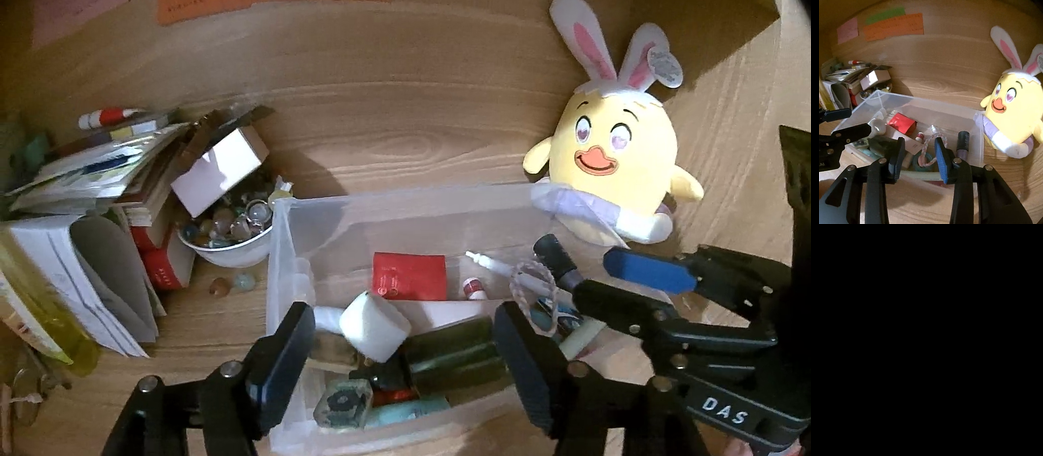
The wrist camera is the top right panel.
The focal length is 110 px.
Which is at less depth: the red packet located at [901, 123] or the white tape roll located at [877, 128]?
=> Pretty sure it's the white tape roll.
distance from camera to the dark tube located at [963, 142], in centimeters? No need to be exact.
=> Somewhere near 20 centimeters.
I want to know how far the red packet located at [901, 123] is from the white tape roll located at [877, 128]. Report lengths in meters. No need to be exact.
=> It comes to 0.06 meters.
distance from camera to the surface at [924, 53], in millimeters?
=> 259 millimeters, roughly.
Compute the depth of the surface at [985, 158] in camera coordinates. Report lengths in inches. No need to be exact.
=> Estimated at 8 inches.
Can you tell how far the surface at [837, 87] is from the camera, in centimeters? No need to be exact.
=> It's roughly 22 centimeters from the lens.
